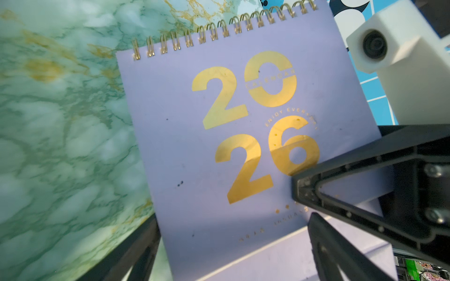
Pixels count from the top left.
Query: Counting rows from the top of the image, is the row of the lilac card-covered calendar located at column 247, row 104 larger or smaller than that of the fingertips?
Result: The row number is smaller for the lilac card-covered calendar located at column 247, row 104.
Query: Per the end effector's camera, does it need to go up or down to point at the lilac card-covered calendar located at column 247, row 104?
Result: That's a move up.
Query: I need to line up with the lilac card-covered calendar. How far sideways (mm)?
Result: About 10 mm to the right.
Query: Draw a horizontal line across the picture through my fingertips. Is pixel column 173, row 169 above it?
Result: Yes.
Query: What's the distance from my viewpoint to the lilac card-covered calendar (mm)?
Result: The depth is 101 mm.
